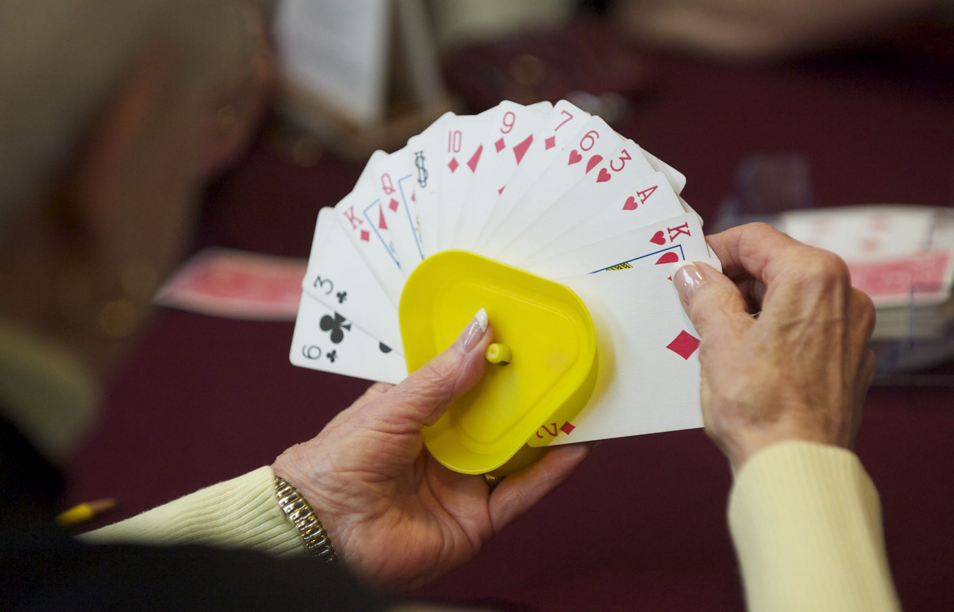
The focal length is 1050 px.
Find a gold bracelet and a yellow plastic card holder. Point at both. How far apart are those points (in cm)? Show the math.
Gold bracelet: pixel (304, 521), depth ≈ 47.0 cm
Yellow plastic card holder: pixel (517, 356), depth ≈ 48.6 cm
Difference across the image ≈ 12.1 cm
Depth difference = 48.6 - 47.0 = 1.6 cm
Straight-line distance = √(difference across the image² + depth difference²) = √(12.1² + 1.6²) = 12.2 cm
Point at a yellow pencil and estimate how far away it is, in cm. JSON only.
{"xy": [85, 512], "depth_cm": 54.6}
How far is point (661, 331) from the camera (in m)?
0.462
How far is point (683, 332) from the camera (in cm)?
45.8
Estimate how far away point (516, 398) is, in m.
0.485
